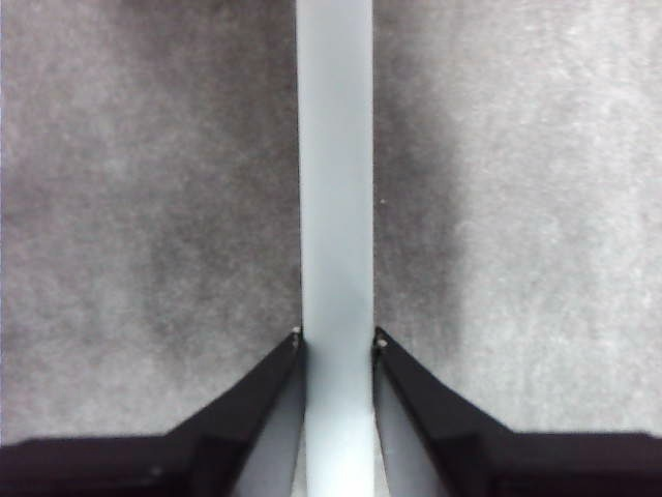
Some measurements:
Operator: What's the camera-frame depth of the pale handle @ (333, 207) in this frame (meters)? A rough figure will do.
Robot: The depth is 0.12 m.
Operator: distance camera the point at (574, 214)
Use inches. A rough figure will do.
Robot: The depth is 6 in.
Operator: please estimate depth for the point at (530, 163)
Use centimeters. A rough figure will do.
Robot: Maybe 16 cm.
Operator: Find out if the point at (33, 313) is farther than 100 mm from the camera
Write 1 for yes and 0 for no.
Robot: 1
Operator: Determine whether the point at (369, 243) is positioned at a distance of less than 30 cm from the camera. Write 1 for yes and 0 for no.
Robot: 1
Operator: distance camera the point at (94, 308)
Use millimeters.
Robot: About 137 mm.
